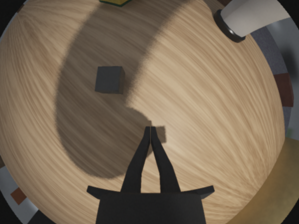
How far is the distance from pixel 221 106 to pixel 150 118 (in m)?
0.121

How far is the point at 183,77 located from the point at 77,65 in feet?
0.520

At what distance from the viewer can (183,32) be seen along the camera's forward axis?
0.132m

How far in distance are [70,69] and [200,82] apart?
20.1 centimetres

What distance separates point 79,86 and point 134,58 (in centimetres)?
8.8

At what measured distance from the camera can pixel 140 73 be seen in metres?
0.132

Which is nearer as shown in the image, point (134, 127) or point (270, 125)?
point (134, 127)

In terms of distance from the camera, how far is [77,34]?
118mm

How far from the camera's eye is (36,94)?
0.385 feet

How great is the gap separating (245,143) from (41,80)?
1.436 ft

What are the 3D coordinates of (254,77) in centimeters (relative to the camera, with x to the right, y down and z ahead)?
(24.7, -8.4, 15.0)

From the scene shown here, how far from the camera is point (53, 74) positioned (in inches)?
4.72

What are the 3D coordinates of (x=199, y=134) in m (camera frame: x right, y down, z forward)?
(0.075, 0.034, 0.145)

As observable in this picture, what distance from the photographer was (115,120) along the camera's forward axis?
5.28 inches

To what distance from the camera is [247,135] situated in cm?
15.7

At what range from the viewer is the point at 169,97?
0.137 metres

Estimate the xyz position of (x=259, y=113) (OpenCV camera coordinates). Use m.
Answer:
(0.268, 0.002, 0.158)

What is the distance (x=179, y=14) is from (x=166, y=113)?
0.183 m

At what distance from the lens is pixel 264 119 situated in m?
0.162
